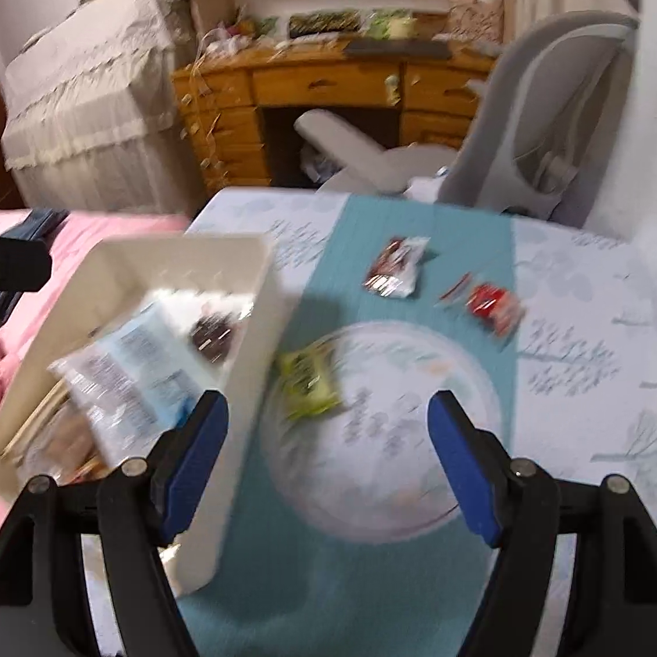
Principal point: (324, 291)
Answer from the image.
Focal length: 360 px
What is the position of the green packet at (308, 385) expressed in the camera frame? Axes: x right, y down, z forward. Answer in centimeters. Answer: (-1.7, 7.2, 30.0)
